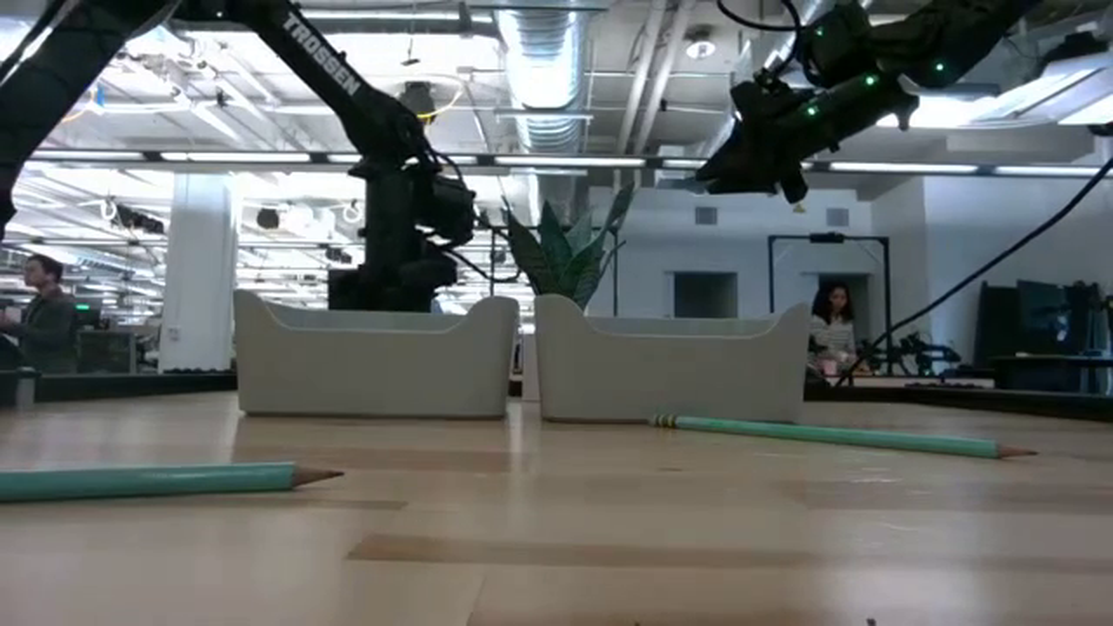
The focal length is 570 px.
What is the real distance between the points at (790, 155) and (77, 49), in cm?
64.5
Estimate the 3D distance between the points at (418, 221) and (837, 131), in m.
0.48
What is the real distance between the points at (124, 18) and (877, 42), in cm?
67.1
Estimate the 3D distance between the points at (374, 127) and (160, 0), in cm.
20.7
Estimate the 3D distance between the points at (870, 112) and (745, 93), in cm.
13.0
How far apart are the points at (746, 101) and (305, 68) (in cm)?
45.4
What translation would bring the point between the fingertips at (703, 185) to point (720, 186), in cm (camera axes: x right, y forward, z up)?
2.3, 0.9, 0.0
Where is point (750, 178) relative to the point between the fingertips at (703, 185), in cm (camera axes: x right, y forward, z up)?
5.4, -0.5, 0.7
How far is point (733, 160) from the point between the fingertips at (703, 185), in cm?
6.0
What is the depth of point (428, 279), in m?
0.58
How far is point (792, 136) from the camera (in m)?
0.60
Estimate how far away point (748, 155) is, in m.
0.59
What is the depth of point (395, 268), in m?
0.60
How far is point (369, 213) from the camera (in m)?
0.64
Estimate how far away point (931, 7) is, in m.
0.52
